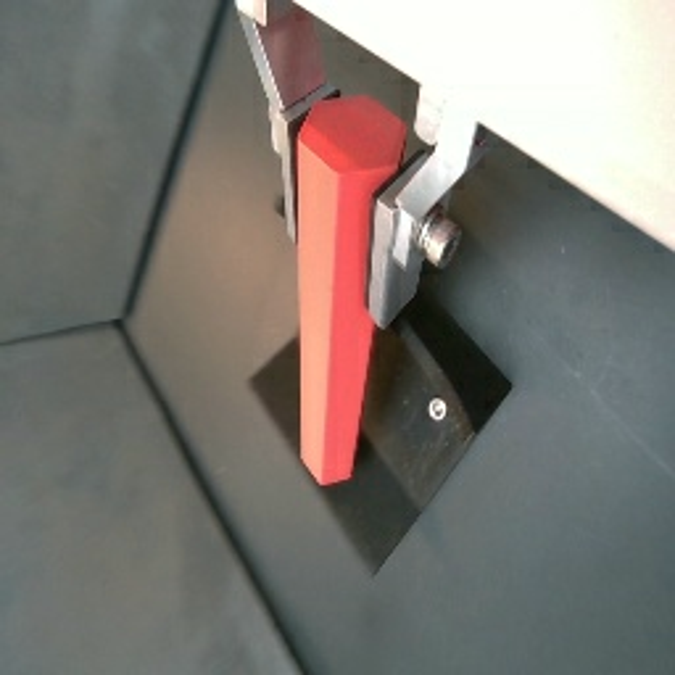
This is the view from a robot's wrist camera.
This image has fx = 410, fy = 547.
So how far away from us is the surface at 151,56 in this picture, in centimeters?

31.4

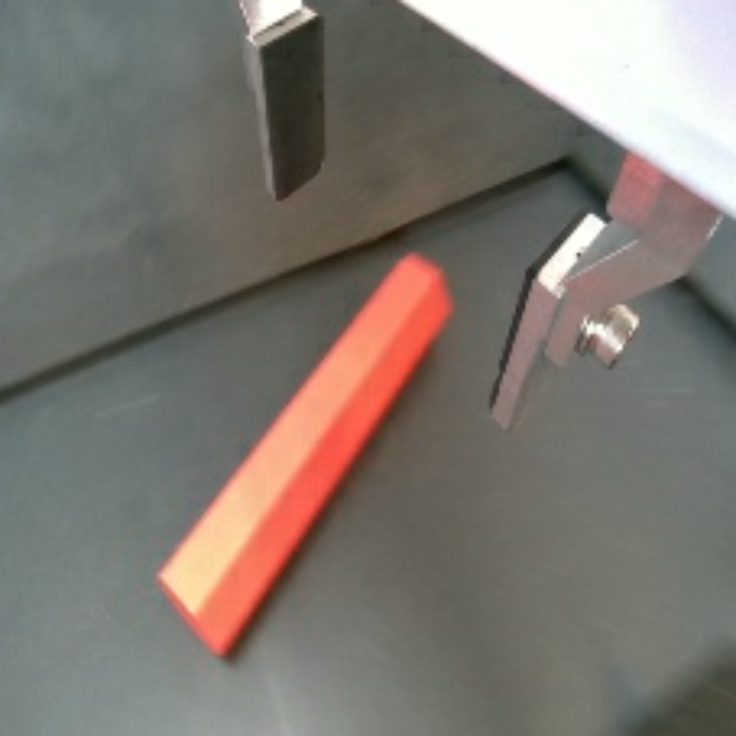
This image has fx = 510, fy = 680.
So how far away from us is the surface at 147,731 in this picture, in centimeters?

16.9

